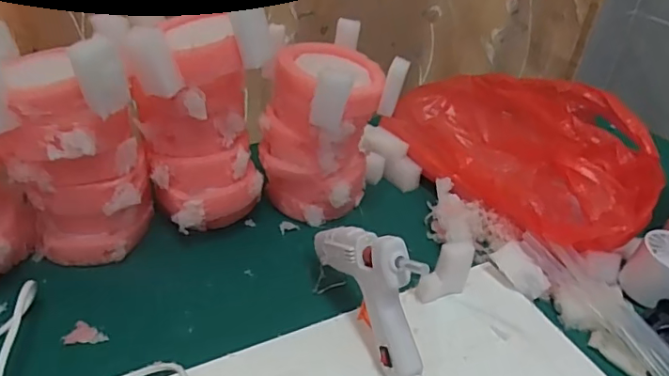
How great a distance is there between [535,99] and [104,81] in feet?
1.420

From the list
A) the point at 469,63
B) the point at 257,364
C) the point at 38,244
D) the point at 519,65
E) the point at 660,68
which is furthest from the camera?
the point at 660,68

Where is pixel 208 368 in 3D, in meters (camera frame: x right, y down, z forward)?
(-0.095, 0.135, 0.395)

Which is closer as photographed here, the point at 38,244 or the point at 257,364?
the point at 257,364

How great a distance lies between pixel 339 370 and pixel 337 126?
0.673 feet

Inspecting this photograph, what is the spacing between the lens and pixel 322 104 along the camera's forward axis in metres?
0.449

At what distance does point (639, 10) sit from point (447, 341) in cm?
98.5

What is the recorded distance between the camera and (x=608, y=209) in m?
0.424

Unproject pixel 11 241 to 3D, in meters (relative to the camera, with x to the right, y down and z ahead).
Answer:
(-0.273, 0.045, 0.447)

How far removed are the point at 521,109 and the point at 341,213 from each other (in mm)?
235

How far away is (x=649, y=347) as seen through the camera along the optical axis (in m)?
0.420

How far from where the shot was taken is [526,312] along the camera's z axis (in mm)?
464

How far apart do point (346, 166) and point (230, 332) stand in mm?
198

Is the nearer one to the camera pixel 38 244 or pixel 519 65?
pixel 38 244

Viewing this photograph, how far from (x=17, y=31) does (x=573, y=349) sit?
60.1 cm

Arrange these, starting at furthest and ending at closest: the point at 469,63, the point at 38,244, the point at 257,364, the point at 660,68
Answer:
the point at 660,68
the point at 469,63
the point at 38,244
the point at 257,364

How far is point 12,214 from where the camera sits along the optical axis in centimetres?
45.5

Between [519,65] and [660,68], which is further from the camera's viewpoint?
[660,68]

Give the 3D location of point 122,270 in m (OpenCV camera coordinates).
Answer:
(-0.192, 0.074, 0.478)

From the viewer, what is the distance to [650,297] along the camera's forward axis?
1.583 ft

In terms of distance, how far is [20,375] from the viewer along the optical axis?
14.91 inches

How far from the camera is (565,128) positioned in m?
0.542

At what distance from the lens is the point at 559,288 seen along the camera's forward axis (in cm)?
47.3
